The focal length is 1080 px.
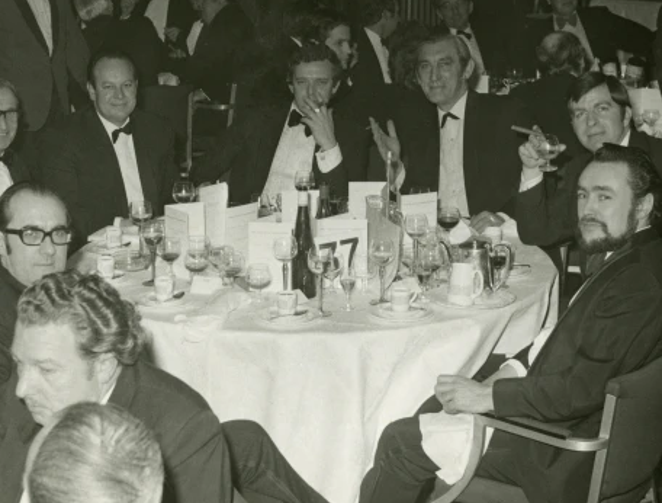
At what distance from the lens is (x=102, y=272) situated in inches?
156

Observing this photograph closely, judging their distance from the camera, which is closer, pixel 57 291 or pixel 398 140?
pixel 57 291

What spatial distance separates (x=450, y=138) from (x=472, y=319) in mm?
2060

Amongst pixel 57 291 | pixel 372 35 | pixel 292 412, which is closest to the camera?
pixel 57 291

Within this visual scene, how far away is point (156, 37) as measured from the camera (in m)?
7.85

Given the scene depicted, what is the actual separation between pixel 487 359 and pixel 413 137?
1937 mm

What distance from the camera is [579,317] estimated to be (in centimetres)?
328

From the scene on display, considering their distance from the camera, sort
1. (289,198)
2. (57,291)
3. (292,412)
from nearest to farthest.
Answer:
(57,291)
(292,412)
(289,198)

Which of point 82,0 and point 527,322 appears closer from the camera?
point 527,322

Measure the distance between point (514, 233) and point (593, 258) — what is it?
76 cm

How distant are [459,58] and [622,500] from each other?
2.76m

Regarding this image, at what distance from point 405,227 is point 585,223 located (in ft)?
2.74

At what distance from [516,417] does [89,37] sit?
5658 millimetres

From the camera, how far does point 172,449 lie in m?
2.35

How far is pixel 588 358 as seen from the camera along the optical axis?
10.3ft

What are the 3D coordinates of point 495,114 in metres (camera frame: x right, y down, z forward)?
(0.81, -0.67, 5.36)

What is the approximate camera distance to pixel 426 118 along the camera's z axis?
5512mm

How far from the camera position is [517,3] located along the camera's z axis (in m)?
11.4

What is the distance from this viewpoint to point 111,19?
791 cm

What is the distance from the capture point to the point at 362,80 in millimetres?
7177

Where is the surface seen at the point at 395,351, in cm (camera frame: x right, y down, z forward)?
(21, 32, 347)

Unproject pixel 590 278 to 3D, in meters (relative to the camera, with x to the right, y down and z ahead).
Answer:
(0.81, 0.08, 3.42)

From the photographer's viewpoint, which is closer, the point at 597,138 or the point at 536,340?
the point at 536,340
